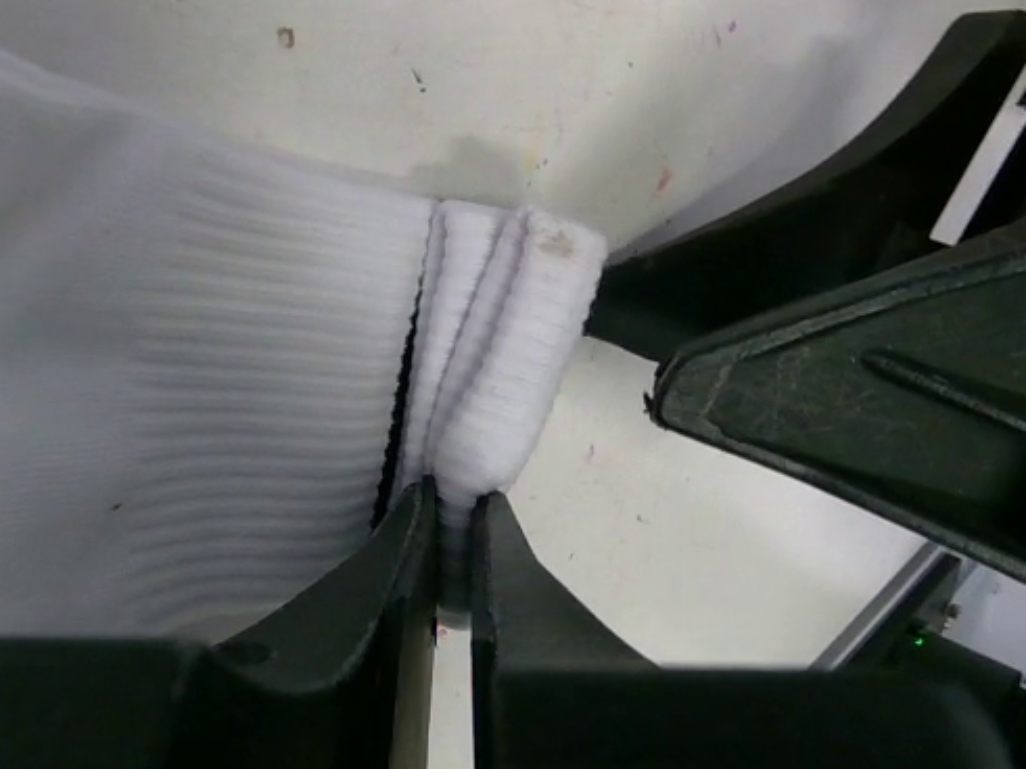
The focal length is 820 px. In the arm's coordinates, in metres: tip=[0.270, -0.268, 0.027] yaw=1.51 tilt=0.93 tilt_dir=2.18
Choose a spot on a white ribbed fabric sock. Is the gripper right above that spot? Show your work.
White ribbed fabric sock: at (115, 324)
Spot straight below the gripper: (419, 486)
Error right in the image ≈ -0.051 m
Error up in the image ≈ 0.041 m
Image right, in the arm's axes = (cos(yaw), sin(yaw)) = (cos(1.51), sin(1.51)) = (0.061, 0.998)
Image up, in the arm's axes = (-sin(yaw), cos(yaw)) = (-0.998, 0.061)
Move = error right · image right + error up · image up = -0.051 · (0.061, 0.998) + 0.041 · (-0.998, 0.061) = (-0.044, -0.048) m
New position = tip + move = (0.270, -0.268) + (-0.044, -0.048) = (0.226, -0.316) m
Length of the move = √((-0.044)² + (-0.048)²) = 0.065 m
Lined up (within 0.02 m)? 0.065 ≥ 0.02, so no
